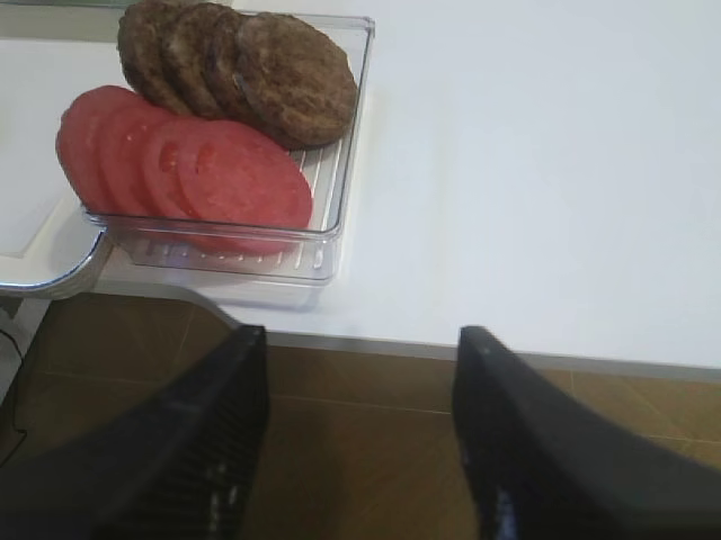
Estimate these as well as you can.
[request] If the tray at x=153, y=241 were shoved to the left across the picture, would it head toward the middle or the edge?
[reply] the edge
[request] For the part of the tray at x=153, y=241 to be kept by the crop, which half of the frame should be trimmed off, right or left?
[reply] right
